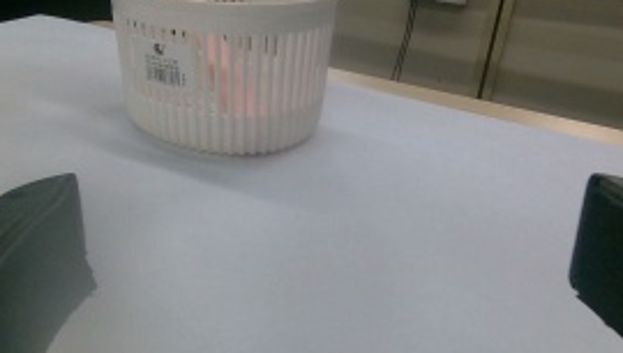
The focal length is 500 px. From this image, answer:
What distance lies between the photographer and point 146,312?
20.7 cm

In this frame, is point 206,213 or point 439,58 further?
point 439,58

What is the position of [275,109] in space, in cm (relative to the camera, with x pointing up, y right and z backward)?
(4.3, -2.3, -32.0)

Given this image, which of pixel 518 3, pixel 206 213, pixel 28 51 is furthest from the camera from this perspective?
pixel 518 3

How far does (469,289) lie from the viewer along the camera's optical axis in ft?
0.773

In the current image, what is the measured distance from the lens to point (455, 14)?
1.448 meters

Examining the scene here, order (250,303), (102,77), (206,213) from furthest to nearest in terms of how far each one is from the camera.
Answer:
(102,77)
(206,213)
(250,303)

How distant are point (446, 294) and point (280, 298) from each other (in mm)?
75

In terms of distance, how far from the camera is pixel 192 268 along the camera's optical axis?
23.3cm

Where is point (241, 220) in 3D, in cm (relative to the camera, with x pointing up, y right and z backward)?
(-2.3, -3.8, -27.0)

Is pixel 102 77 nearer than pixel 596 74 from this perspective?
Yes

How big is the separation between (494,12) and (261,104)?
4.225 ft

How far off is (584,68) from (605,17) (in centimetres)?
13.8

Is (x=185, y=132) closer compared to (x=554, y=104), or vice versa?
(x=185, y=132)

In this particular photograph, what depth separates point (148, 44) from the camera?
0.301 metres

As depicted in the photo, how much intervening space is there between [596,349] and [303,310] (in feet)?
0.388

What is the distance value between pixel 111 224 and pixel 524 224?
22.4 cm

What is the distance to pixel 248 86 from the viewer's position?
30.5 cm

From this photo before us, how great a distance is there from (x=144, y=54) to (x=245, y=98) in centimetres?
7.0

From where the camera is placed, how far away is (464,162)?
0.349 metres

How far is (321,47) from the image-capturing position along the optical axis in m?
0.325

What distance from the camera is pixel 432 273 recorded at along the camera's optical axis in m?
0.243

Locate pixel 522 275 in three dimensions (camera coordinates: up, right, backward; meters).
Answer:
(-0.047, 0.100, -0.247)
